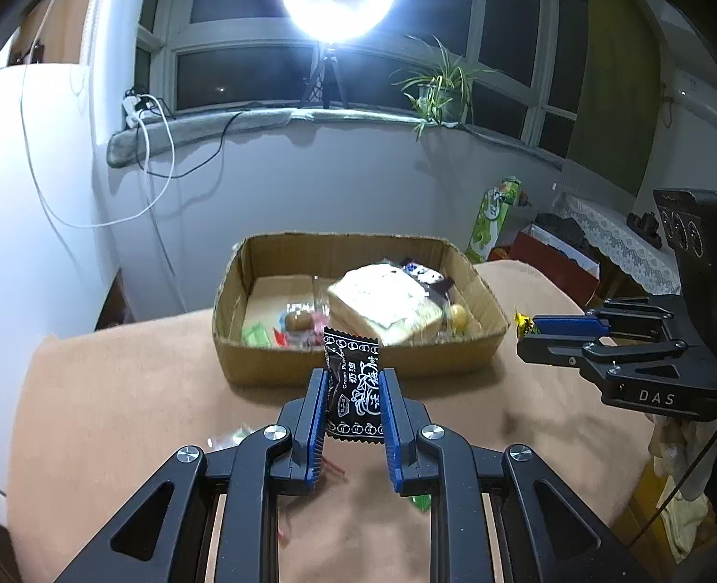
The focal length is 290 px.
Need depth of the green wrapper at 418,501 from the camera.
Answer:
The green wrapper at 418,501 sits about 164 mm away.
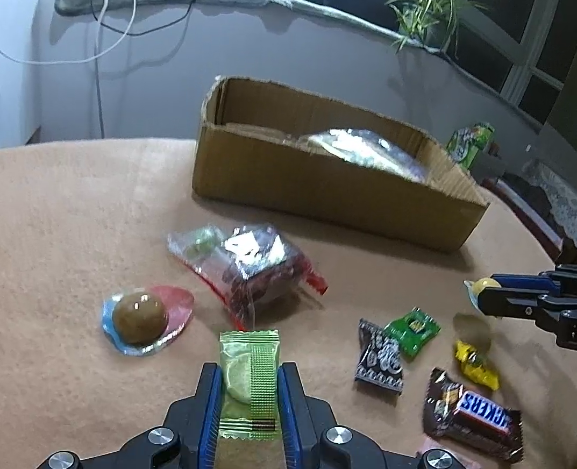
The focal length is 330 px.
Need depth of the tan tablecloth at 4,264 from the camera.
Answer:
The tan tablecloth at 4,264 sits about 149 mm away.
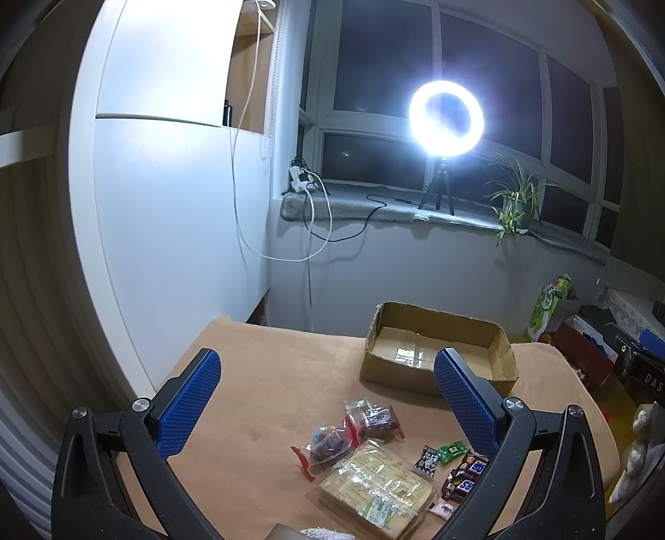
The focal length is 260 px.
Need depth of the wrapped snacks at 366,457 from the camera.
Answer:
The wrapped snacks at 366,457 sits about 222 mm away.
